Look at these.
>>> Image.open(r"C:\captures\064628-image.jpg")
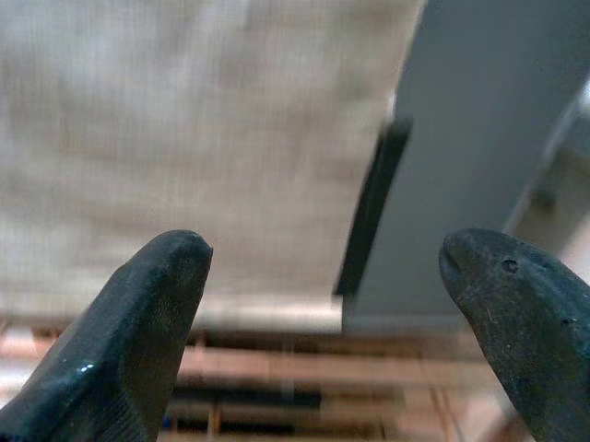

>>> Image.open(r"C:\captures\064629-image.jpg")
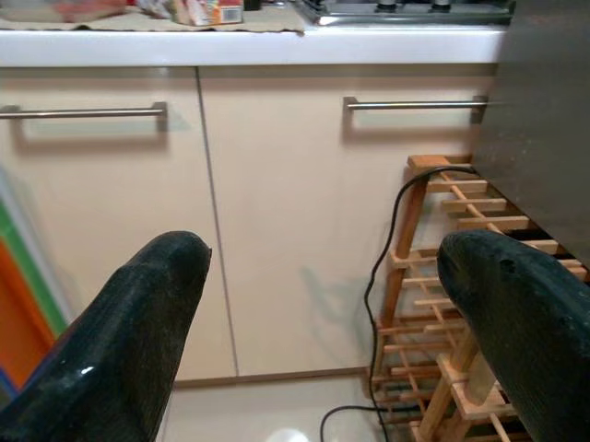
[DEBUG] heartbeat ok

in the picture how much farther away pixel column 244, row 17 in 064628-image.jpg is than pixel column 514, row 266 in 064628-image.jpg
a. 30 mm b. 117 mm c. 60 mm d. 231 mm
c
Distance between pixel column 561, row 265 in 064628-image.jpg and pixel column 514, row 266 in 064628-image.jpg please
10 mm
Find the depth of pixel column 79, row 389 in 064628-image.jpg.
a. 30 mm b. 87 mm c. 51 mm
c
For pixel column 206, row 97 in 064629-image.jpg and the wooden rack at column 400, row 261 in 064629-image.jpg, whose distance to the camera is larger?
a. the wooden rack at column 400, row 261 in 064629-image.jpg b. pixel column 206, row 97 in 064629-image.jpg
a
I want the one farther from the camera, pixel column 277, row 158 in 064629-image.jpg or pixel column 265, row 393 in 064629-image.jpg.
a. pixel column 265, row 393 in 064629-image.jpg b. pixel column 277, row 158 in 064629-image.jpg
a
